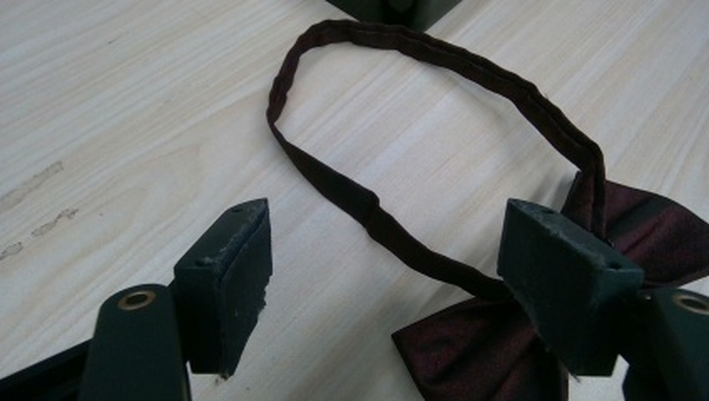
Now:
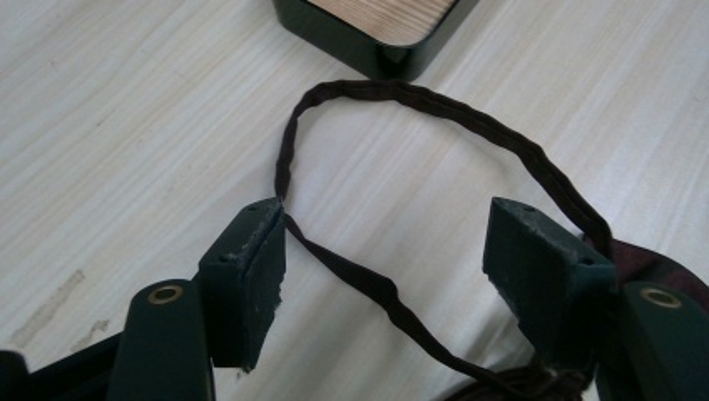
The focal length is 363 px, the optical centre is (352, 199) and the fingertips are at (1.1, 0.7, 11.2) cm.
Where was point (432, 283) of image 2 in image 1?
[416, 209]
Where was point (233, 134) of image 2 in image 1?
[237, 62]
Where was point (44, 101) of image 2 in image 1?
[63, 19]
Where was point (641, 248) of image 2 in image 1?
[637, 189]
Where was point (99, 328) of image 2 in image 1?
[66, 215]
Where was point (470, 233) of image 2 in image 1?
[459, 168]
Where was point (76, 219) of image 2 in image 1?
[67, 117]
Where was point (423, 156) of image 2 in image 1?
[419, 98]
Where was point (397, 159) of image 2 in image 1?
[393, 98]
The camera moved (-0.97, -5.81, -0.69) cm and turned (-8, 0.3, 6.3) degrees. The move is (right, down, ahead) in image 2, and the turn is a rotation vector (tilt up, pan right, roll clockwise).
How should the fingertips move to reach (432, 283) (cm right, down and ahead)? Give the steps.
Same point in image 1: (416, 209)
Lens distortion: small
Without the rotation = (416, 209) rotated by (8, -0.3, -6.3) degrees = (412, 151)
Shift in y = 151 − 283 = -132 px
Pixels from centre = 151 − 199 = -48 px
Depth = (focal length × move down − pixels from centre × move ahead) / shift = (363 × (-5.81) − (-48) × (-0.69)) / (-132) = (-2109.03 − 33.12) / (-132) = -2142.15 / (-132) = 16.2 cm
Right of the camera = (x − centre x) × depth / focal length = (432 − 352) × 16.2 / 363 = 3.6 cm
Down from the camera = (y − centre y) × depth / focal length = (283 − 199) × 16.2 / 363 = 3.7 cm
Offset = (right, down, depth) − fingertips = (3.6, 3.7, 16.2) − (1.1, 0.7, 11.2) = (2.5, 3.0, 5.0) cm
Is that point where the fingertips would close? no
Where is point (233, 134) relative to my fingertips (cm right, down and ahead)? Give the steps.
Same point in image 1: (237, 62)
Lens distortion: small
Without the rotation = (237, 62) rotated by (8, -0.3, -6.3) degrees = (209, 15)
Shift in y = 15 − 134 = -119 px
Pixels from centre = 15 − 199 = -184 px
Depth = (focal length × move down − pixels from centre × move ahead) / shift = (363 × (-5.81) − (-184) × (-0.69)) / (-119) = (-2109.03 − 126.96) / (-119) = -2235.99 / (-119) = 18.8 cm
Right of the camera = (x − centre x) × depth / focal length = (233 − 352) × 18.8 / 363 = -6.2 cm
Down from the camera = (y − centre y) × depth / focal length = (134 − 199) × 18.8 / 363 = -3.4 cm
Offset = (right, down, depth) − fingertips = (-6.2, -3.4, 18.8) − (1.1, 0.7, 11.2) = (-7.3, -4.1, 7.6) cm
Is that point where the fingertips would close? no
